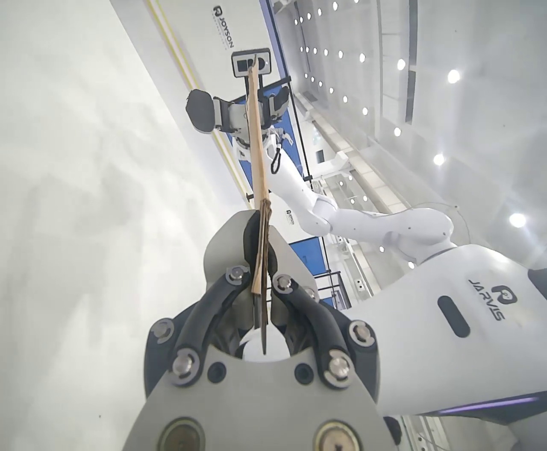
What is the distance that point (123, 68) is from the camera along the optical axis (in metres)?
0.37

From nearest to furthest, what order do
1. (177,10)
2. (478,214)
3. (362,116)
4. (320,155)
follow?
1. (177,10)
2. (478,214)
3. (362,116)
4. (320,155)

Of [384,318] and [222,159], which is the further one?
[222,159]

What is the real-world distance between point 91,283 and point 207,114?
271 millimetres

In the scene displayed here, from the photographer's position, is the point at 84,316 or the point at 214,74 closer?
the point at 84,316

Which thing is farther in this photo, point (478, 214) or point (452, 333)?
point (478, 214)

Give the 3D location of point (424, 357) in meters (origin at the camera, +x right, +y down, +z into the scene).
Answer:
(0.271, 0.212, 0.318)

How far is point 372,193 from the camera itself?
17.010ft

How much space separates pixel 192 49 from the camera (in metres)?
2.27

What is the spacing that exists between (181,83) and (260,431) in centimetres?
293.4

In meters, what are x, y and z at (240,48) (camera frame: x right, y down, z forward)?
(-0.241, -2.090, 2.258)

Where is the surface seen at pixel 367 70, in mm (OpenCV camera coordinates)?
(2459, -3667, 4500)

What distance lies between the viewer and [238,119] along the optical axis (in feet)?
1.08

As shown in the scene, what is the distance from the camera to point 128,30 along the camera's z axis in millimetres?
1462

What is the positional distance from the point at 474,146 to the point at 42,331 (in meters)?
4.87

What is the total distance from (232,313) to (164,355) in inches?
1.21

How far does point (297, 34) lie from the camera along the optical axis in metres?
5.41

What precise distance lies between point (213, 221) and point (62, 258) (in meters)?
0.43

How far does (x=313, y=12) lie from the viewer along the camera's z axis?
16.461ft

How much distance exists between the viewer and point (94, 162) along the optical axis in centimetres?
26.6

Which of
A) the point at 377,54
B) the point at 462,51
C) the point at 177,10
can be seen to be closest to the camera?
the point at 177,10

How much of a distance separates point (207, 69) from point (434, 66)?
148.98 inches

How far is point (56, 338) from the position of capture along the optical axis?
173mm
